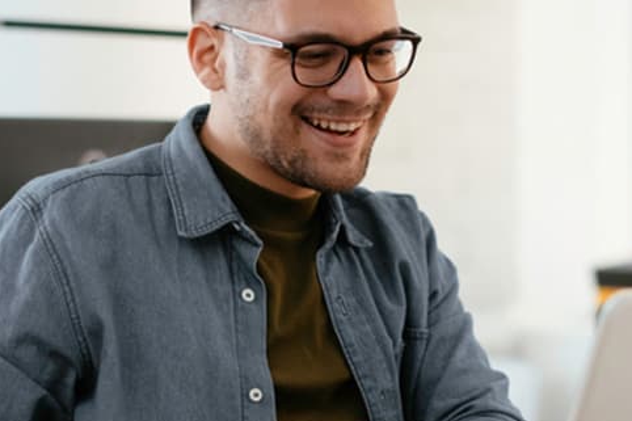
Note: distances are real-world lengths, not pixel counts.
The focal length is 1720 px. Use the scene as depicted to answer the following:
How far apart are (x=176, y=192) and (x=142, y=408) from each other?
0.23 metres

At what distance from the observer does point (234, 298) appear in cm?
167

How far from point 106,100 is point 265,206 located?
2119 mm

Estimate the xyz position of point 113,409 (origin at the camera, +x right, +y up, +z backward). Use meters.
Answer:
(-0.19, -0.19, -1.61)

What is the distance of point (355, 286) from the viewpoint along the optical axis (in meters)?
1.77

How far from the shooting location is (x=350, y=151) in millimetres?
1710

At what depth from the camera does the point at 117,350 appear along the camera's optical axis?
63.4 inches

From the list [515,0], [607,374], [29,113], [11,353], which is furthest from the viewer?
[515,0]

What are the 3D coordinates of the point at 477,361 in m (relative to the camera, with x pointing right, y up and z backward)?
(0.17, -0.16, -1.83)

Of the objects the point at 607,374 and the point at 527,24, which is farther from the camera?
the point at 527,24

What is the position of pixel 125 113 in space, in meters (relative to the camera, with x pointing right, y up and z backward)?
(-0.43, 0.22, -3.85)

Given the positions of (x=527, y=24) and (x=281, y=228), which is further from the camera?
(x=527, y=24)

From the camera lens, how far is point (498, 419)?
1.74 meters

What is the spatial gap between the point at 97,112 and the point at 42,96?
125mm

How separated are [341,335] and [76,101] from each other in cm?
218

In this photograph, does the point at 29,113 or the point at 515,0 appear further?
the point at 515,0

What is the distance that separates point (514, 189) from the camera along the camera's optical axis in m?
5.14

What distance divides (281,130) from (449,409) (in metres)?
0.34

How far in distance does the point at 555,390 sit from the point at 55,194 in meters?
2.77

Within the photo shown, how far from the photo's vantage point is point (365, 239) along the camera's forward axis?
180cm

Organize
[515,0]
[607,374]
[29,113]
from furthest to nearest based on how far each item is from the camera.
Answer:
[515,0]
[29,113]
[607,374]

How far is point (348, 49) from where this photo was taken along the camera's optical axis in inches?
65.8

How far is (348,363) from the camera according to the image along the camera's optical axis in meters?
1.72
